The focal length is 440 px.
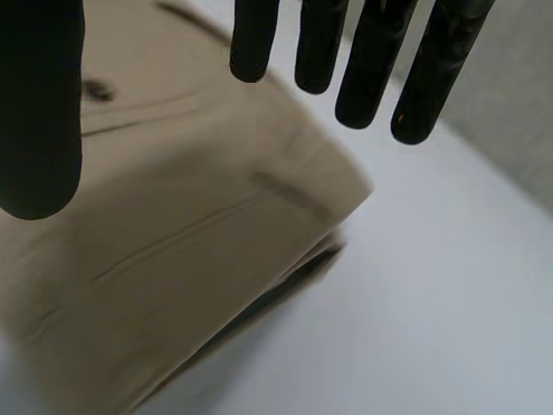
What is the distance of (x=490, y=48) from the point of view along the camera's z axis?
0.567 meters

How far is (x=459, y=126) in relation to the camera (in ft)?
2.033

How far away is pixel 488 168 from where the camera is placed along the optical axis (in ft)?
1.956

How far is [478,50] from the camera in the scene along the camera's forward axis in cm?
57.4

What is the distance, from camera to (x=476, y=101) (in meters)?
0.598

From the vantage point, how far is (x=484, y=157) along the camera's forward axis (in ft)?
2.026

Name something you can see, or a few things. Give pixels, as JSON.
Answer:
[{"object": "cloth", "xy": [156, 235]}]

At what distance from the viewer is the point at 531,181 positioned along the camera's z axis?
1.970 ft

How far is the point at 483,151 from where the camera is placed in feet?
2.023
